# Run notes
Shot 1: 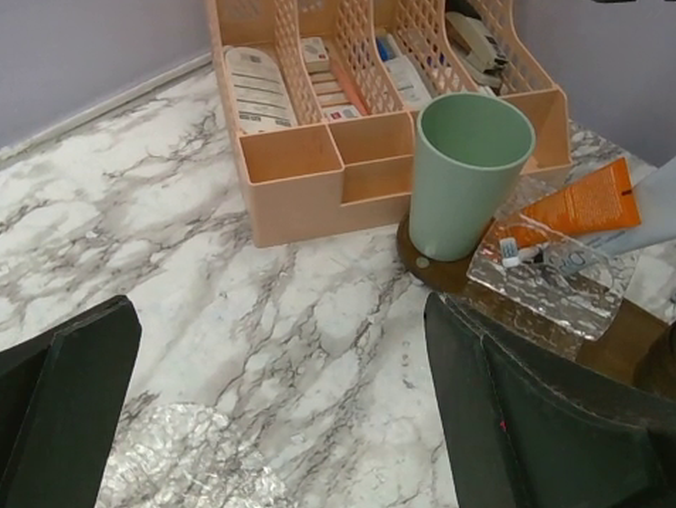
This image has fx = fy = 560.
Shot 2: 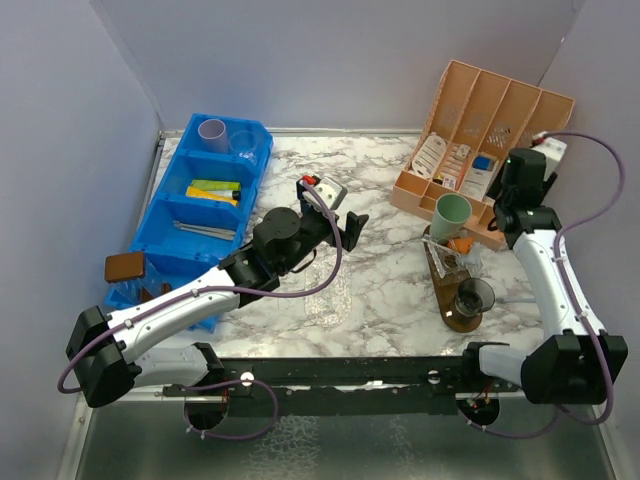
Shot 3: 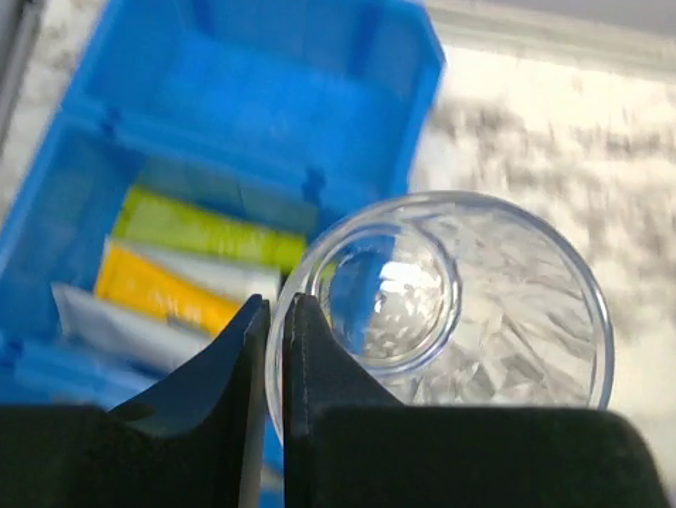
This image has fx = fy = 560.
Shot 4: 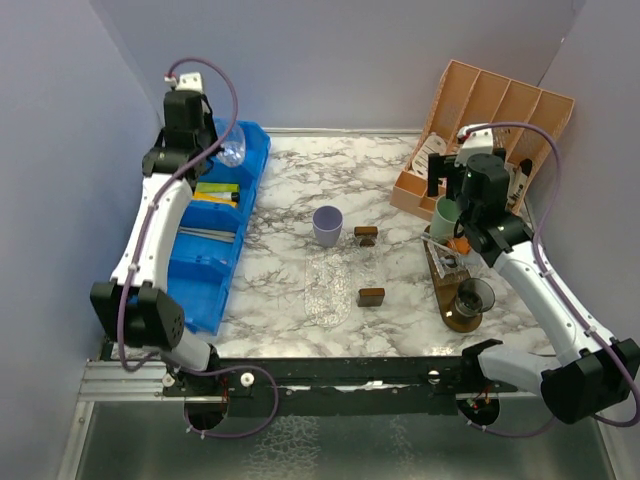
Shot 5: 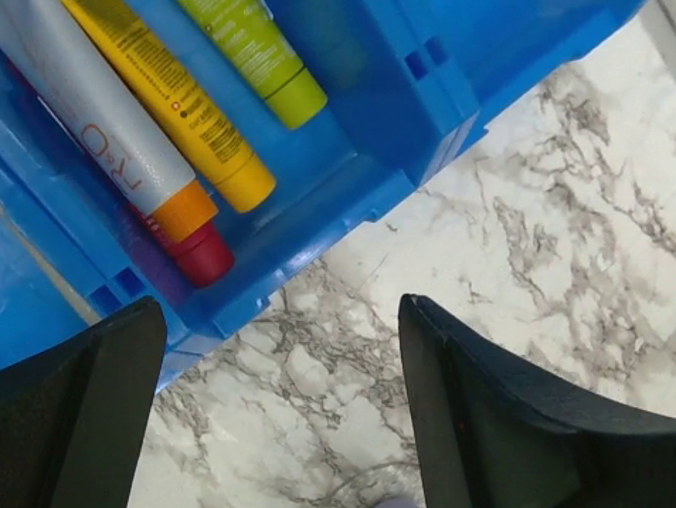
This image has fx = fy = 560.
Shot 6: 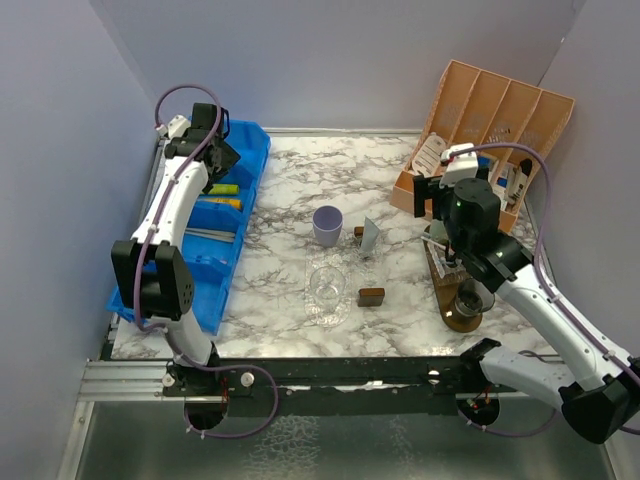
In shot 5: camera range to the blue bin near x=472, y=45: 34 cm
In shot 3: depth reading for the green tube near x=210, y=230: 42 cm
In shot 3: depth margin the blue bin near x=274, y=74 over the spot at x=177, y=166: 12 cm
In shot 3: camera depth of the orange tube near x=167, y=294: 39 cm
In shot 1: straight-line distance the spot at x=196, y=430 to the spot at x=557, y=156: 44 cm
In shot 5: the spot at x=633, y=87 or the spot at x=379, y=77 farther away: the spot at x=633, y=87
